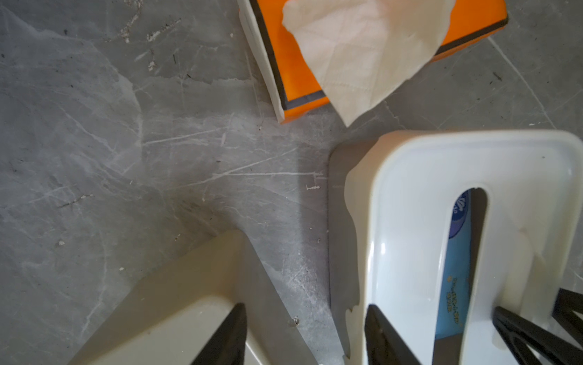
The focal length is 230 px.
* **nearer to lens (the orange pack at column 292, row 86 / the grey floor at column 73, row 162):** the orange pack
